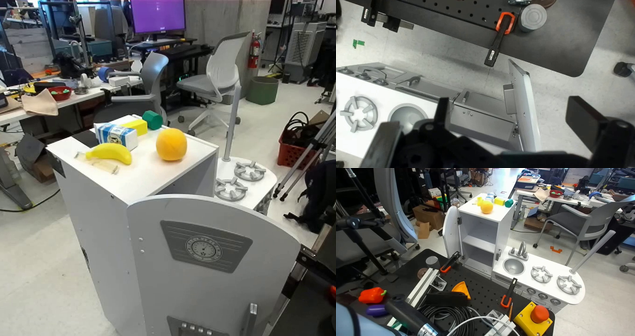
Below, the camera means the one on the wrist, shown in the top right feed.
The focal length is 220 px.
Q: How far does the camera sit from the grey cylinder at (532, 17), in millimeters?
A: About 382mm.
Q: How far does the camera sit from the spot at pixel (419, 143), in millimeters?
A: About 109mm.
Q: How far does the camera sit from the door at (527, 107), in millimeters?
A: About 345mm.
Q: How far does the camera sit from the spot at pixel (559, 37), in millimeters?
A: About 445mm.
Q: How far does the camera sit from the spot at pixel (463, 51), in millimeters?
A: About 1191mm.
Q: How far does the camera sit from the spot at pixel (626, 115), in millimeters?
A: About 1210mm.
